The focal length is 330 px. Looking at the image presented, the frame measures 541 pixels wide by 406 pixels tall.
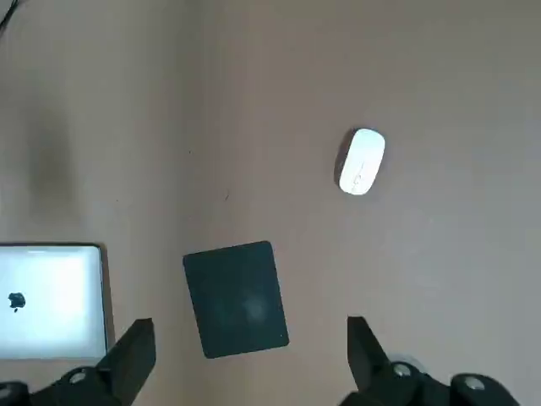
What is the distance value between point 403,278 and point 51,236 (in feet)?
2.129

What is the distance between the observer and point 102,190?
1.897 ft

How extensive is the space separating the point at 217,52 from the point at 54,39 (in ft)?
0.898

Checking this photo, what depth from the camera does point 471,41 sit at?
54.7cm

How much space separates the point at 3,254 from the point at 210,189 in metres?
0.393

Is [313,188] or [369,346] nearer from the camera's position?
[369,346]

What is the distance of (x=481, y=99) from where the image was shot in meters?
0.560

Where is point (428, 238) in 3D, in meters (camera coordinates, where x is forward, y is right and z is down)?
(0.593, 0.286, 0.063)

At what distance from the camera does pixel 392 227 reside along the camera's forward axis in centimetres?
59.0

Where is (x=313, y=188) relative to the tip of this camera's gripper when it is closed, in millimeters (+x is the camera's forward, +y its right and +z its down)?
(424, 82, -83)

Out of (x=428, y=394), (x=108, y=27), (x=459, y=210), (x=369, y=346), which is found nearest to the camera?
(x=428, y=394)

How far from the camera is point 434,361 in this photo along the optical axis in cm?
62.5

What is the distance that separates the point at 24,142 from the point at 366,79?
60.3 centimetres

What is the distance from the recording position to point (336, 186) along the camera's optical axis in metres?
0.580

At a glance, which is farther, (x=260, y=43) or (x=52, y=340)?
(x=52, y=340)

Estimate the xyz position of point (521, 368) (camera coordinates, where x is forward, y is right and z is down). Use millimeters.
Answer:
(628, 481, 316)

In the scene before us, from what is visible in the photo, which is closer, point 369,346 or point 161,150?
point 369,346

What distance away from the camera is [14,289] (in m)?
0.596

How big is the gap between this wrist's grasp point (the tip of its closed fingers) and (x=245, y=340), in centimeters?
50.6

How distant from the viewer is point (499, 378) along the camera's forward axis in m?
0.630

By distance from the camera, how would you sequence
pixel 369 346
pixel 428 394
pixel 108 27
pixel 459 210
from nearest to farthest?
pixel 428 394, pixel 369 346, pixel 108 27, pixel 459 210

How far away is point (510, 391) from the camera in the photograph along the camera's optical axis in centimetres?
63.4

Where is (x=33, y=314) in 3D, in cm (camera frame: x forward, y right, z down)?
(60.2, -44.2, 20.4)

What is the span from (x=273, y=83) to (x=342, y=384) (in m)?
0.576

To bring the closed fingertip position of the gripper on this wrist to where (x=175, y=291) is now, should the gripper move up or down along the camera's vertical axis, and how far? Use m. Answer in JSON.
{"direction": "down", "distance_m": 0.106}

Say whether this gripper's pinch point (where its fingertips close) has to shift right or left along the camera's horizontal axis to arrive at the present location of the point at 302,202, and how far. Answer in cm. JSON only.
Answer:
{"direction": "right", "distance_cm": 6.3}

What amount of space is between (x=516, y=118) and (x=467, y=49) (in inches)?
5.84
